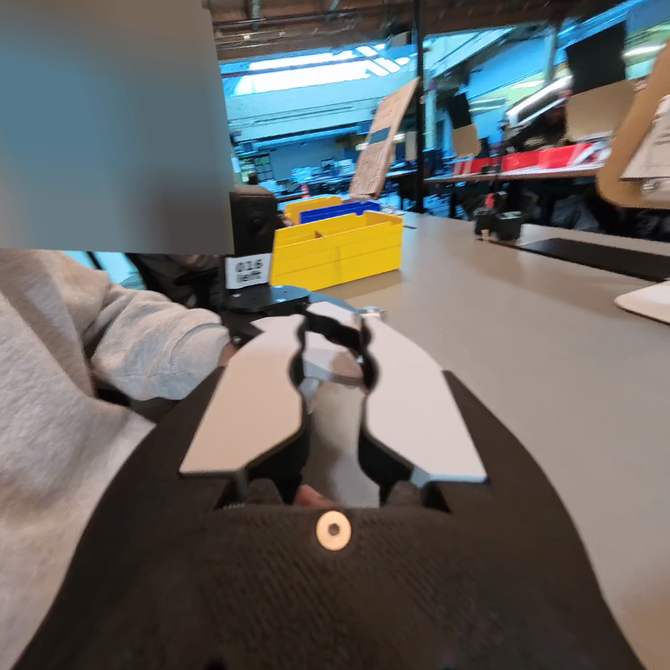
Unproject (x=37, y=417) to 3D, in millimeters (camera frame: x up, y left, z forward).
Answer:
(-59, 215, 204)

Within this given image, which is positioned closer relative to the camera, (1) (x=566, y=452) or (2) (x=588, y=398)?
(1) (x=566, y=452)

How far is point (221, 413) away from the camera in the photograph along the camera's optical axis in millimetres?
77

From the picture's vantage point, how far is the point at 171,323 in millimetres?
315

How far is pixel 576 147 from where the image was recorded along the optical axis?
169.6cm

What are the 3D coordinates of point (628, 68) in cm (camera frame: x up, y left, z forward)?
(124.8, -137.2, 132.9)

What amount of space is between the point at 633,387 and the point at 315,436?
28.4cm

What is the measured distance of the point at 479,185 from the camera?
2480 millimetres

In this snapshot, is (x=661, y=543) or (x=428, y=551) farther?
(x=661, y=543)

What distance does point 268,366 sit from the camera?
95mm

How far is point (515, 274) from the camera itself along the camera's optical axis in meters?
0.497

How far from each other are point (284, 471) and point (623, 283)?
55.4 cm

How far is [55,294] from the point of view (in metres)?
0.264

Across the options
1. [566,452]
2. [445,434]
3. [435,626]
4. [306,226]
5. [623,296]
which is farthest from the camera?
[306,226]

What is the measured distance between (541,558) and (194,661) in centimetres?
5.7

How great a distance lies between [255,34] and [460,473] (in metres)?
6.873

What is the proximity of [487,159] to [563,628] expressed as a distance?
10.667 ft

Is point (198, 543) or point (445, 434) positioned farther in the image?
point (445, 434)

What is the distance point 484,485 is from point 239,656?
53 mm

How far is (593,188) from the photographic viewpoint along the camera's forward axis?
159.2cm

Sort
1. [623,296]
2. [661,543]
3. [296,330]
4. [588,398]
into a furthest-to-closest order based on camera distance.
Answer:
[623,296]
[588,398]
[661,543]
[296,330]

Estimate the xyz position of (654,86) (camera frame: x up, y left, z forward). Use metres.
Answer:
(0.263, -0.338, 0.301)

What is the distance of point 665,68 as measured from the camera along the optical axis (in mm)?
293
